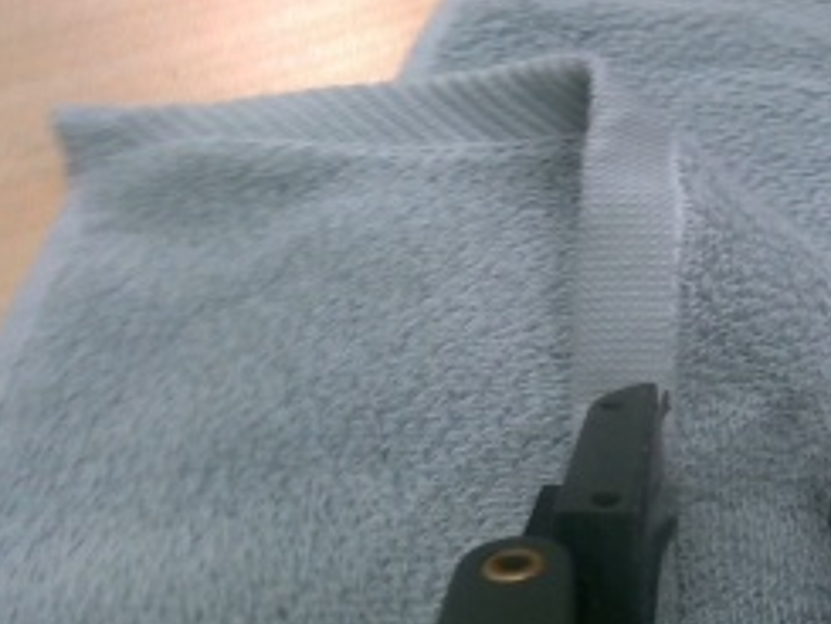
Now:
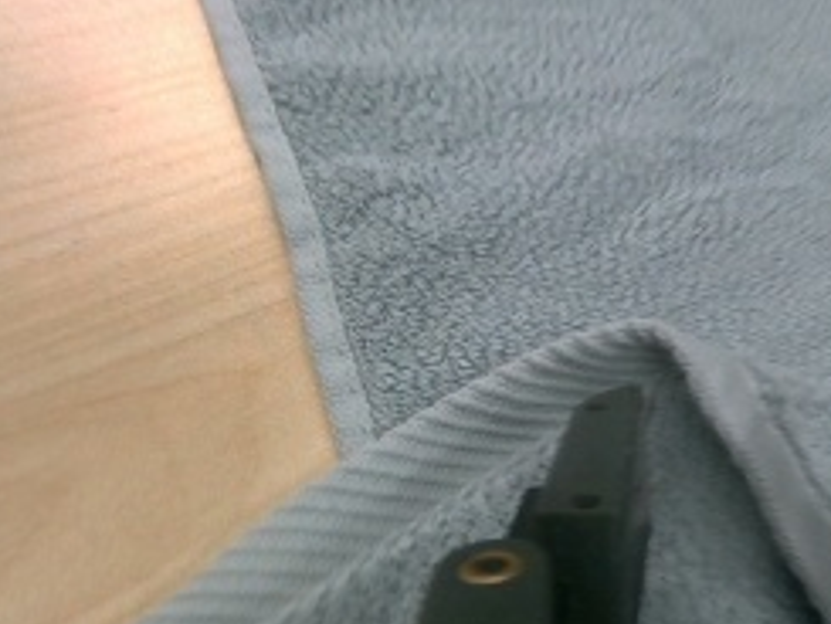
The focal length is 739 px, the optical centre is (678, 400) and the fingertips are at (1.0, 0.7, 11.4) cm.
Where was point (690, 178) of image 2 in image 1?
[806, 71]
